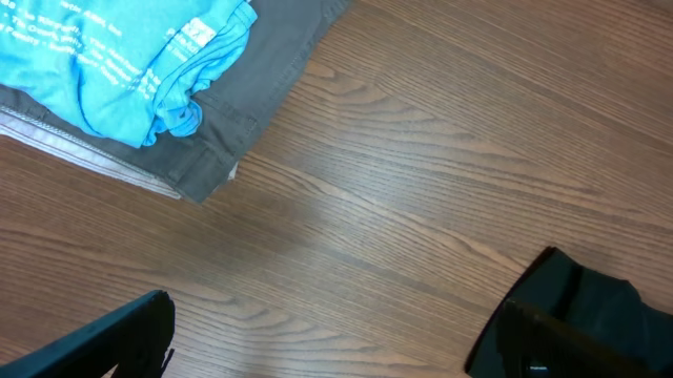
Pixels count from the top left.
Who's farther from the camera here, the spot at pixel (x=181, y=353) or the spot at pixel (x=645, y=228)? Return JSON.
=> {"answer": "spot at pixel (x=645, y=228)"}
Would you say the spot at pixel (x=236, y=147) lies more than 22 centimeters from where the camera is? Return JSON.
=> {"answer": true}
20 centimeters: is the spot at pixel (x=462, y=252) farther than that from the camera? Return JSON.
=> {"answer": true}
Report the depth value at the spot at pixel (x=390, y=258). I need it in centimetres. Return JSON.
=> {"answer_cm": 41.1}
What's the depth to the spot at pixel (x=366, y=188) (centimetres)? Return JSON.
=> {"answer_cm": 40.4}
If I drew a straight line from the spot at pixel (x=181, y=353) to the spot at pixel (x=466, y=130), how long would it be (centimetres)? Return JSON.
=> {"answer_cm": 42.4}
Estimate the camera's range to the spot at pixel (x=466, y=130). I need it in centimetres. Return JSON.
=> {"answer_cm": 41.6}
How far apart, point to point, are the spot at pixel (x=236, y=147) and the spot at pixel (x=390, y=258) (centimetres)? Return JSON.
=> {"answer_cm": 22.0}
